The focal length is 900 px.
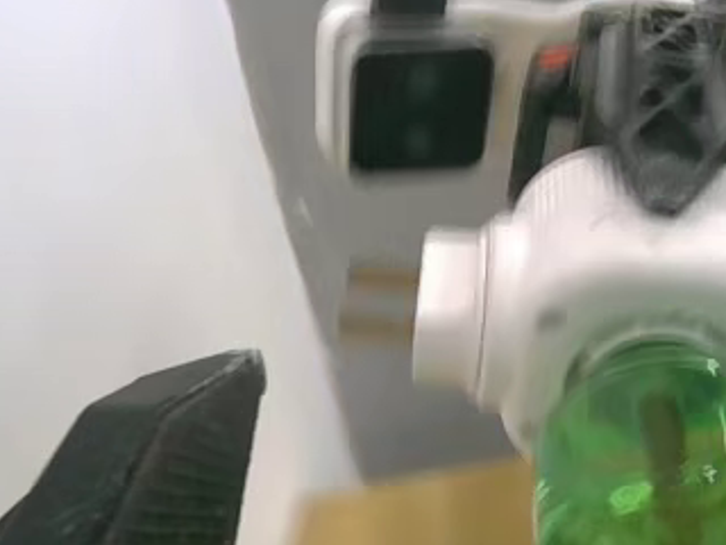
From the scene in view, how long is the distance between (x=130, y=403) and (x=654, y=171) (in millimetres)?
105

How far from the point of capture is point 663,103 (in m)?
0.167

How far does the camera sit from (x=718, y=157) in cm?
15.9

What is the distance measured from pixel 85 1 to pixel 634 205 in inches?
13.45

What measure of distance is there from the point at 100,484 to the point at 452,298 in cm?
9.5

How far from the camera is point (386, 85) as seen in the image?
0.238m

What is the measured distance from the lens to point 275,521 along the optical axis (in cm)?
55.9

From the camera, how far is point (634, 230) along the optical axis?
0.472 ft

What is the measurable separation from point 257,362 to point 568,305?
0.059m

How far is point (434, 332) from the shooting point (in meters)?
0.158

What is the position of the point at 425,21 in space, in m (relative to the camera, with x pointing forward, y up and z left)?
(0.238, 0.065, -0.016)

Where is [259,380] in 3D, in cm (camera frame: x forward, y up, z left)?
(10.3, -1.2, 1.2)

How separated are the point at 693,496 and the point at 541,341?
0.128 ft

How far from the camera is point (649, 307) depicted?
14.0 centimetres

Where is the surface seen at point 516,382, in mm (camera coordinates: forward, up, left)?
(150, -19, -26)

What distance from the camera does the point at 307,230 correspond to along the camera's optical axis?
72.0 cm

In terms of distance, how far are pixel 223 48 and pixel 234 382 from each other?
570mm

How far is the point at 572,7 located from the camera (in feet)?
0.758
